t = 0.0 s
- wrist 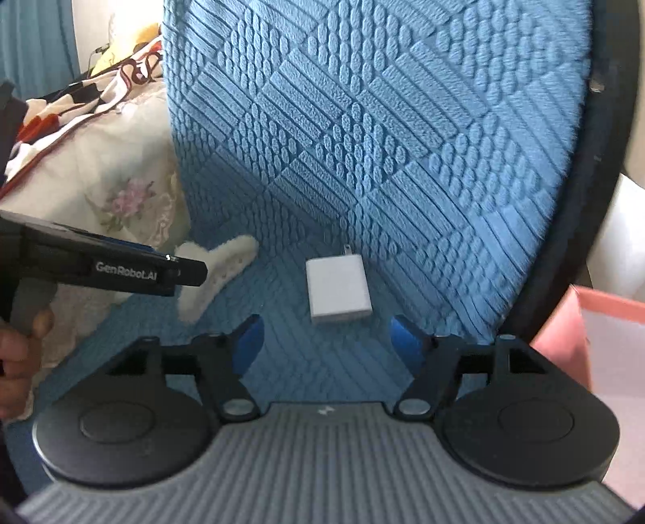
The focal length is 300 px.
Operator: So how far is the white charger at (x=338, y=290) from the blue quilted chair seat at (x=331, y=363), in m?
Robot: 0.061
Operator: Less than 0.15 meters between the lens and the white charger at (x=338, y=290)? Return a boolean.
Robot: False
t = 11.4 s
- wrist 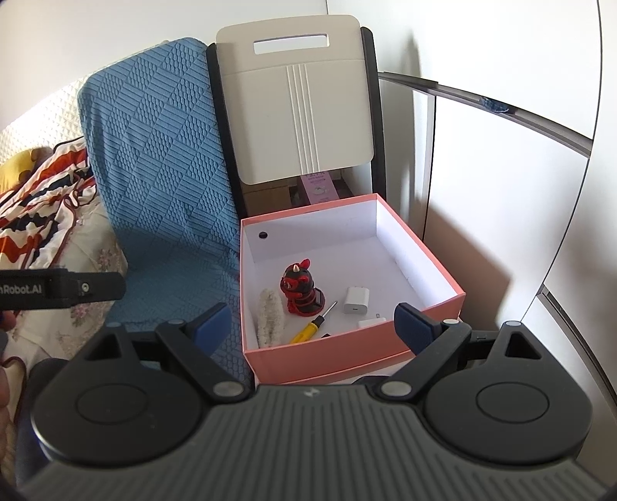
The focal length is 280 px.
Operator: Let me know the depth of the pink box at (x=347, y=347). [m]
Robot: 0.336
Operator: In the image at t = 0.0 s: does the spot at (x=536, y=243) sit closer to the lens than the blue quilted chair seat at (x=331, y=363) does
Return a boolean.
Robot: True
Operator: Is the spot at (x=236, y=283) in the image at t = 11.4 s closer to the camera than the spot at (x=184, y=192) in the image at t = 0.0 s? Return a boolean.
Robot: False
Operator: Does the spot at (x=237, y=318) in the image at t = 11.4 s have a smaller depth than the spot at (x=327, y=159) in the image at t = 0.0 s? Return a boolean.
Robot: False
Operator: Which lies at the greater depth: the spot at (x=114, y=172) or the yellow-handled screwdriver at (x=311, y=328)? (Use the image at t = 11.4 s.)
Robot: spot at (x=114, y=172)
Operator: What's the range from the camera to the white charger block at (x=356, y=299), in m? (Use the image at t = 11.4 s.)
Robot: 0.490
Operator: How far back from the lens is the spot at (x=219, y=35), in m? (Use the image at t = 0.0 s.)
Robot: 0.193
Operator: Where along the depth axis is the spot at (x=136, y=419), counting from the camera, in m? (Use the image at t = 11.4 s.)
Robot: 0.039
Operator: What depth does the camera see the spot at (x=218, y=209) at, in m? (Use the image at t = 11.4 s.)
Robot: 0.626
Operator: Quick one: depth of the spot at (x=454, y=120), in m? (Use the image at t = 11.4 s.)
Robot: 0.473
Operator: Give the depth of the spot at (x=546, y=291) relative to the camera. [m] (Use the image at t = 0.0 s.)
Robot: 0.155
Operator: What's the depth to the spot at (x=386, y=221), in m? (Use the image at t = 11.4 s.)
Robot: 0.598
